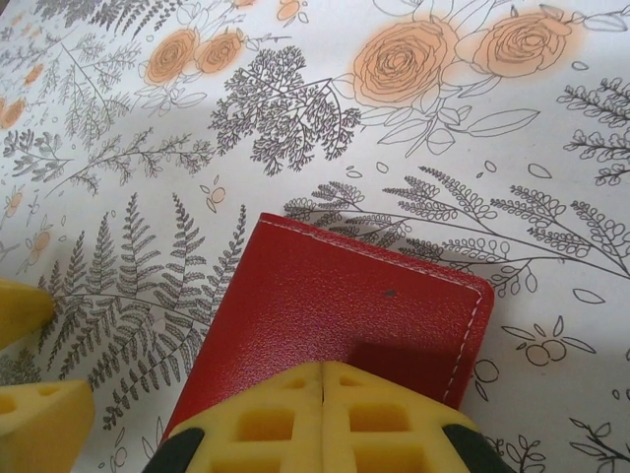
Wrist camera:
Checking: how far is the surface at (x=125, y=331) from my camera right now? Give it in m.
0.160m
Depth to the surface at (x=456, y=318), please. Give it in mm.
91mm
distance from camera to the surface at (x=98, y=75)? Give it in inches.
10.2in
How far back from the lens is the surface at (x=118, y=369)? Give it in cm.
15.4cm
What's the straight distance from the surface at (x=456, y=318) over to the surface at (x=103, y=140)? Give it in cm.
22.2cm
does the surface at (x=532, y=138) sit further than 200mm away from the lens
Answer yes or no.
no
